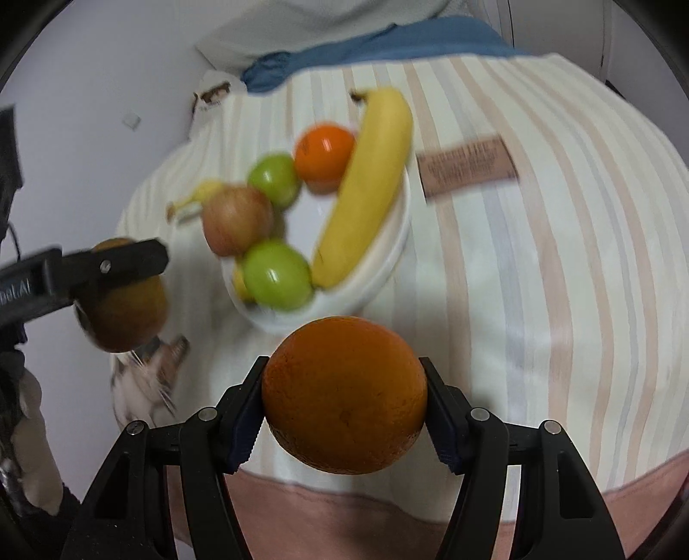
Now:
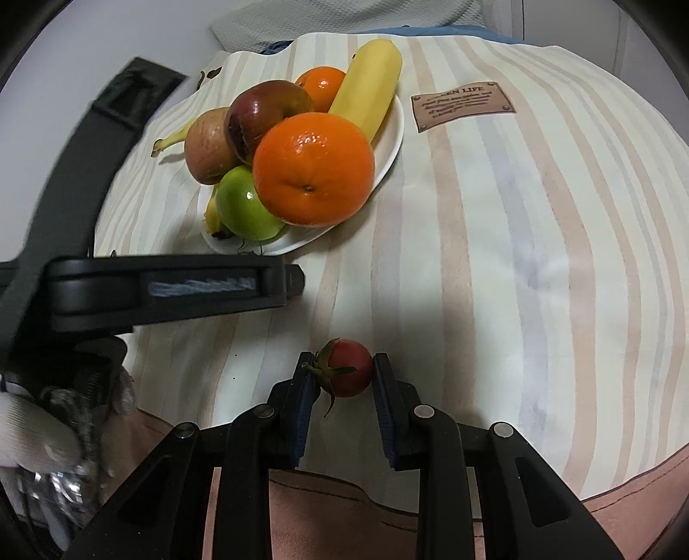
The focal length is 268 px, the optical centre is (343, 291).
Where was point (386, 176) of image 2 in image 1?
[401, 253]
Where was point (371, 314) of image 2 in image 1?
hidden
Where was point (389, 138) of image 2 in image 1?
[400, 209]
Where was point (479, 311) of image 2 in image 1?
[475, 388]
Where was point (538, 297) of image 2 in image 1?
[523, 376]
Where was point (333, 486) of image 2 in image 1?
[372, 505]
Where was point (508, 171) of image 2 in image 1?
[509, 254]
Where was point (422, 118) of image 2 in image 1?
[428, 182]
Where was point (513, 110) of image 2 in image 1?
[517, 174]
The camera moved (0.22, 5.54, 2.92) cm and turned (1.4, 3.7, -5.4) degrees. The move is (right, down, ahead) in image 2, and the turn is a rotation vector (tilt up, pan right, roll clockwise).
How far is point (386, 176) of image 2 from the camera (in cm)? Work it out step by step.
Match in image 1: (401, 253)
Lens distortion: too large to triangulate
Depth by eye: about 15.3 cm
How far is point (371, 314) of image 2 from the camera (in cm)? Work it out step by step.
Match in image 1: hidden, so can't triangulate
Depth by eye: about 13.0 cm
